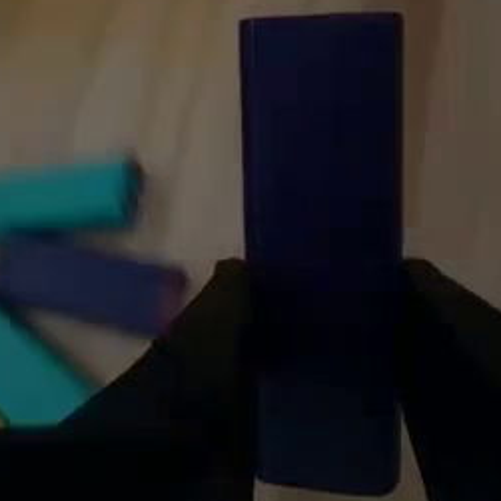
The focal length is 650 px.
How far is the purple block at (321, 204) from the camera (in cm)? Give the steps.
Actual span ≈ 7.4 cm
Edges: (321, 14), (321, 490)
Span in pixels = 490 − 14 = 476 px
Distance from the camera = focal length × actual span ÷ span in pixels = 650 × 7.4 ÷ 476 = 10.1 cm
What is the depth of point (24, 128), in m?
0.277
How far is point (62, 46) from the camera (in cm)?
28.9
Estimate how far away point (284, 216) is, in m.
0.097
